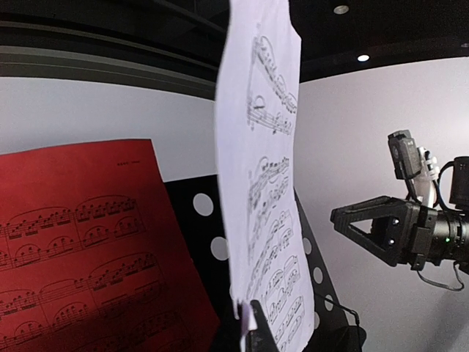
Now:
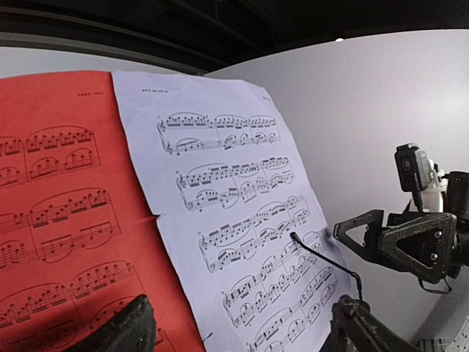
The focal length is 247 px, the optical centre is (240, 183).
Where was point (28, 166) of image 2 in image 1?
[80, 234]
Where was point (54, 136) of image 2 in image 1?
[101, 206]
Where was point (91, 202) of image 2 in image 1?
[142, 264]
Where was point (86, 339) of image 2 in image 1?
on the gripper
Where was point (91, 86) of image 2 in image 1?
[128, 153]
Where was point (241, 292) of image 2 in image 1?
hidden
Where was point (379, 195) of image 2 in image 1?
hidden
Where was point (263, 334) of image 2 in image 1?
out of view
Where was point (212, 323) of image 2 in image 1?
out of view
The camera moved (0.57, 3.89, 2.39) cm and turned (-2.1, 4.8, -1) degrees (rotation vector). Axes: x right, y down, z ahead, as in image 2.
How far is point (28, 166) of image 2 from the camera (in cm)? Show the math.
Match in image 1: (80, 234)
Lens distortion: too large to triangulate
Depth by eye ≈ 10.7 cm
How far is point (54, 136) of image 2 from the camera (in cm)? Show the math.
Match in image 1: (101, 206)
Lens distortion: too large to triangulate
Depth by eye ≈ 12.3 cm
